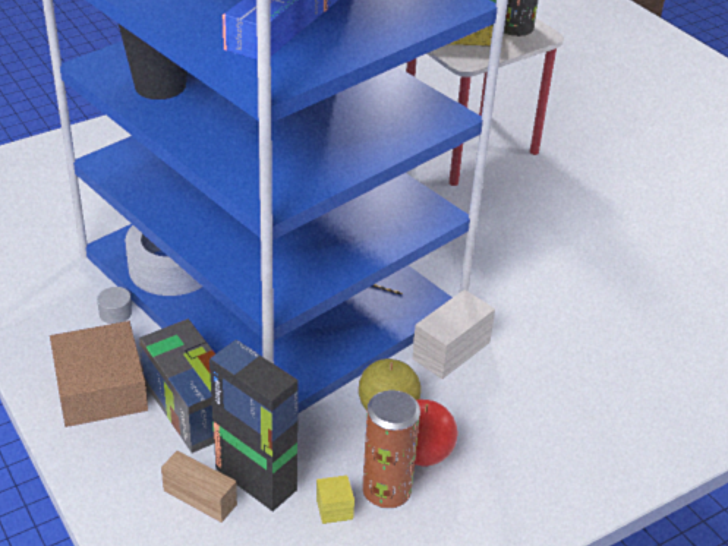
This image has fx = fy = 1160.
[INFO] depth to the point at 63,394 (metres): 1.27
[INFO] the box at pixel 290,5 camera range (metres): 1.10
[INFO] the block at pixel 453,334 depth value (metres): 1.37
[INFO] the point at 371,312–the box at pixel 290,5 distance (metres): 0.47
[INFO] d(the point at 63,394, the block at pixel 453,334) (metres): 0.45
[INFO] farther of the point at 530,334 and the point at 484,543: point at 530,334
